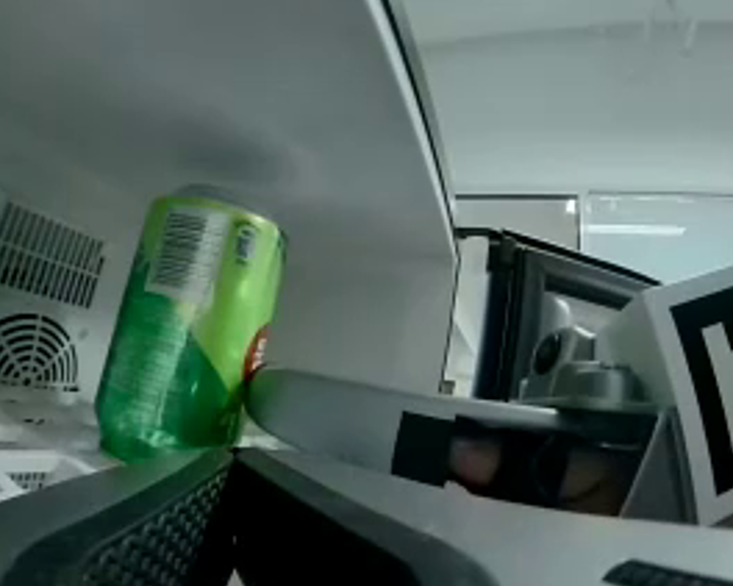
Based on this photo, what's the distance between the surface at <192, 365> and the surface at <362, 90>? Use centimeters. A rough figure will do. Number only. 12
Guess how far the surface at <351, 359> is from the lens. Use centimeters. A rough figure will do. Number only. 33
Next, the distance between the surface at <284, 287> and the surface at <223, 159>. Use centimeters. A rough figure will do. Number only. 17
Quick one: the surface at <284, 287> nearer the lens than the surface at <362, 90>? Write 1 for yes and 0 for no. 0
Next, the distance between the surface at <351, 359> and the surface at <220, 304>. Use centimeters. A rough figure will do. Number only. 19
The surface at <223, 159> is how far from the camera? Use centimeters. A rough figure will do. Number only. 19
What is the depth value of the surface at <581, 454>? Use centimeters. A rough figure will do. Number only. 12
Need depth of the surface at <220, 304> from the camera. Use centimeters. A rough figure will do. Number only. 15
